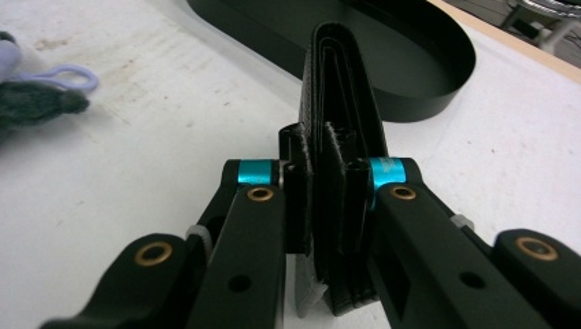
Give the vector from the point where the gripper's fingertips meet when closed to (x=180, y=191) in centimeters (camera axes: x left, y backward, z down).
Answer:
(7.6, -7.1, 1.0)

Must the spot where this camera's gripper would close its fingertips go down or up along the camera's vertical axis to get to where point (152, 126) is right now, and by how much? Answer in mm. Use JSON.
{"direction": "up", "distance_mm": 32}

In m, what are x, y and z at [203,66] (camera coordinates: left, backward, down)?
(0.070, -0.241, -0.079)

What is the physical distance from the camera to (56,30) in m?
0.239

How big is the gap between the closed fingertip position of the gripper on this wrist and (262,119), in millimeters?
120

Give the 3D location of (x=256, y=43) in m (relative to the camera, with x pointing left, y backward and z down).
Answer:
(0.028, -0.253, -0.103)

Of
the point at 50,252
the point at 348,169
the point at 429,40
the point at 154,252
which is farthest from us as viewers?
the point at 429,40

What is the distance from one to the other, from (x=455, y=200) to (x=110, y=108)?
9.91 inches

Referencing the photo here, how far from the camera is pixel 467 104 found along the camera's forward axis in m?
0.269

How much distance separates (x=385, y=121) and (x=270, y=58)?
0.110 meters

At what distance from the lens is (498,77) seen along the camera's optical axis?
29.9 centimetres

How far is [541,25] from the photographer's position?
1.609 m

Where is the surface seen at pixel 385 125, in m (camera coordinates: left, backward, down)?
(-0.077, -0.240, -0.031)

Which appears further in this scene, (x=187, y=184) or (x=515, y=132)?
(x=515, y=132)

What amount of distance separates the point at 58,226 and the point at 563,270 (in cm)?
20.8

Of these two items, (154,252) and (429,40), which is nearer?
(154,252)

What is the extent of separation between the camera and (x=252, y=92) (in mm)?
235

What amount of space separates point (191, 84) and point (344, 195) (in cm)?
18.4

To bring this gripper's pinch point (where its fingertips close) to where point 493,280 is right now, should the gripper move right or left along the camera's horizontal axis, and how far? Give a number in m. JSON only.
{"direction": "right", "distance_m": 0.026}

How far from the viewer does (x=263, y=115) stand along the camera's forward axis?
22.4 cm

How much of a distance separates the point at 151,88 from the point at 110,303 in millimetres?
204

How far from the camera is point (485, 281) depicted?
0.165 feet

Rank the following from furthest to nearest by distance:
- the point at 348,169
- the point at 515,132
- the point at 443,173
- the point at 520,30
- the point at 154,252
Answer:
the point at 520,30 → the point at 515,132 → the point at 443,173 → the point at 348,169 → the point at 154,252

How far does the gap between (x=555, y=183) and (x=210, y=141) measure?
0.269m

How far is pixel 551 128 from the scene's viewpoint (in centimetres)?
27.0

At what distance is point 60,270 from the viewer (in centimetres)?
15.1

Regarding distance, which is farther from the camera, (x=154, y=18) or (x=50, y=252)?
(x=154, y=18)
